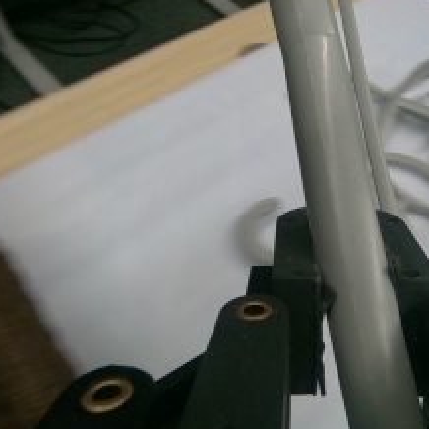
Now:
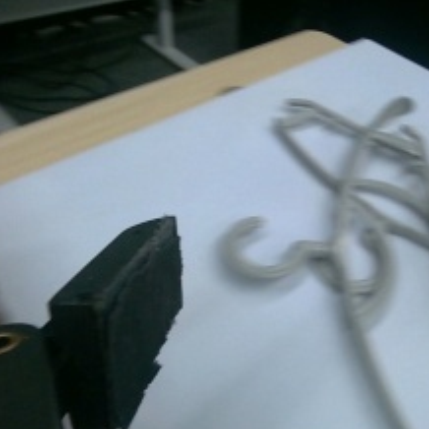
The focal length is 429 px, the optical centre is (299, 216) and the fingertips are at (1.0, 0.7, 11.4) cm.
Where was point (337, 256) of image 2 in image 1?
[352, 240]
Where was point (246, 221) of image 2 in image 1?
[264, 203]
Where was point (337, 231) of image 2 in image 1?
[354, 212]
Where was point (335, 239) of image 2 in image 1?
[352, 221]
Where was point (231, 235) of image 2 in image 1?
[248, 217]
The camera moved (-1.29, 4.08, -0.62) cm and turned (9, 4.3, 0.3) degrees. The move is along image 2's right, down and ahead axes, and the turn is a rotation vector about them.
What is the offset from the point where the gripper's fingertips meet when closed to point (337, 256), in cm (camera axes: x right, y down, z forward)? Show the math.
In image 1: (352, 240)
Lens distortion: small
With the camera's turn undone = (352, 240) rotated by (-9, -4.3, -0.3) degrees = (321, 308)
Parallax in y = 308 - 256 = 52 px
Pixels from centre = 308 - 216 = 92 px
Depth = (focal length * move down - pixels from centre * move ahead) / parallax = (429 * 4.08 - 92 * (-0.62)) / 52 = (1750.32 - (-57.04)) / 52 = 1807.36 / 52 = 34.8 cm
Right of the camera = (x - centre x) * depth / focal length = (337 - 299) * 34.8 / 429 = 3.1 cm
Down from the camera = (y - centre y) * depth / focal length = (256 - 216) * 34.8 / 429 = 3.2 cm
Offset = (right, down, depth) - fingertips = (3.1, 3.2, 34.8) - (1.0, 0.7, 11.4) = (2.1, 2.5, 23.4) cm
Would closing now pinch that exact spot? no
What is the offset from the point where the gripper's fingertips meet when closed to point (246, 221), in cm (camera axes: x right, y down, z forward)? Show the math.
In image 1: (264, 203)
Lens distortion: small
With the camera's turn undone = (264, 203) rotated by (-9, -4.3, -0.3) degrees = (231, 271)
Parallax in y = 271 - 221 = 50 px
Pixels from centre = 271 - 216 = 55 px
Depth = (focal length * move down - pixels from centre * move ahead) / parallax = (429 * 4.08 - 55 * (-0.62)) / 50 = (1750.32 - (-34.1)) / 50 = 1784.42 / 50 = 35.7 cm
Right of the camera = (x - centre x) * depth / focal length = (246 - 299) * 35.7 / 429 = -4.4 cm
Down from the camera = (y - centre y) * depth / focal length = (221 - 216) * 35.7 / 429 = 0.4 cm
Offset = (right, down, depth) - fingertips = (-4.4, 0.4, 35.7) - (1.0, 0.7, 11.4) = (-5.4, -0.3, 24.3) cm
Would closing now pinch that exact spot? no
